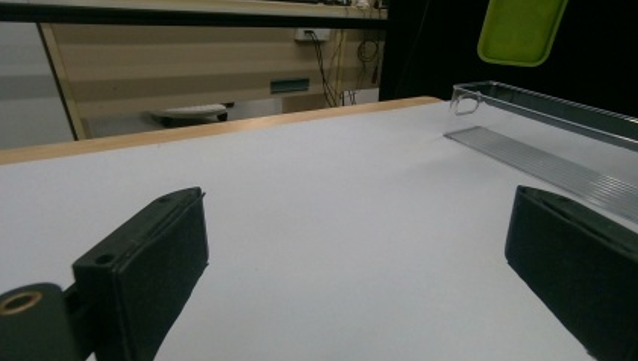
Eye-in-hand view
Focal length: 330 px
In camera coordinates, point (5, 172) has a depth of 0.313 meters.
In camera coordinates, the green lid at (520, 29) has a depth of 0.372 meters.
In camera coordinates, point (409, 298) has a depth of 0.214 meters.
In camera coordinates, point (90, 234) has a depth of 0.247 meters.
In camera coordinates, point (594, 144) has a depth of 0.344 meters.
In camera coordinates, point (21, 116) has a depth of 1.103 meters.
